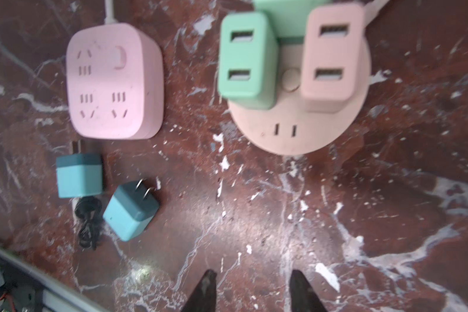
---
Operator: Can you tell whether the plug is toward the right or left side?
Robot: Left
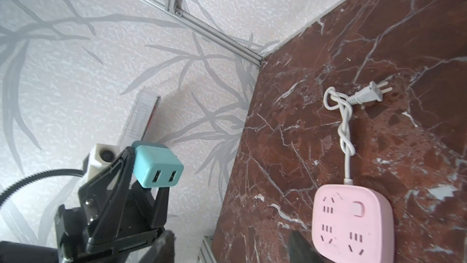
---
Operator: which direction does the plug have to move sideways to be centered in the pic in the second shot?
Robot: Left
